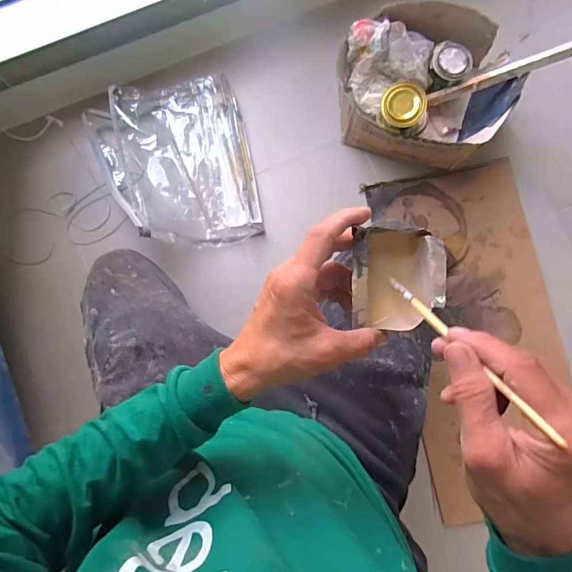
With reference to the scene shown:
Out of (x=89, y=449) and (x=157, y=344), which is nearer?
(x=89, y=449)

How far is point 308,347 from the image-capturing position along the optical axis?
293 mm

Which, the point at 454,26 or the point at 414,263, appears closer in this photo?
the point at 414,263

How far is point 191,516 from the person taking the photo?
0.33m

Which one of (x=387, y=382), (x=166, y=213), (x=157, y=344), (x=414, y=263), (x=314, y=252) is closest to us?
(x=314, y=252)

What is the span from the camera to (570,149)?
90.2 centimetres

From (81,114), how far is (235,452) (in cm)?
72.4

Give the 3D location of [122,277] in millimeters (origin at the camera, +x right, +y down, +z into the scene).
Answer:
(-264, -13, 663)

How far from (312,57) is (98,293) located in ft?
2.05

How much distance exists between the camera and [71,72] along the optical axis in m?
0.78

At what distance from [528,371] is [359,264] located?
13.6 centimetres

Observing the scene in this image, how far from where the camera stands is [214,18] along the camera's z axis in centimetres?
79.3

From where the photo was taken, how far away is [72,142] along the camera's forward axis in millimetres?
800

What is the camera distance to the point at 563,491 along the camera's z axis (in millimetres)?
216

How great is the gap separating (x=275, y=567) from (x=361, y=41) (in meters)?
0.82

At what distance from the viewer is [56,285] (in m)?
0.80

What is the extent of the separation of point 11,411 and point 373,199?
0.74 m

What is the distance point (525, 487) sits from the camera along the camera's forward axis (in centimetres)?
21.8

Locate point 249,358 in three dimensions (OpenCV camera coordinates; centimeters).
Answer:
(-2.7, 5.3, 30.2)

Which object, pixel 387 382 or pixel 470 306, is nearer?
pixel 387 382

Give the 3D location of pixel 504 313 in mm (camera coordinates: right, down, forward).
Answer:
(421, 54, 826)

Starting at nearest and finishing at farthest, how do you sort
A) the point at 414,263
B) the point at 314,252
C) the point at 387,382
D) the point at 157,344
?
the point at 314,252
the point at 414,263
the point at 387,382
the point at 157,344

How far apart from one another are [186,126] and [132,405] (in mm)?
661
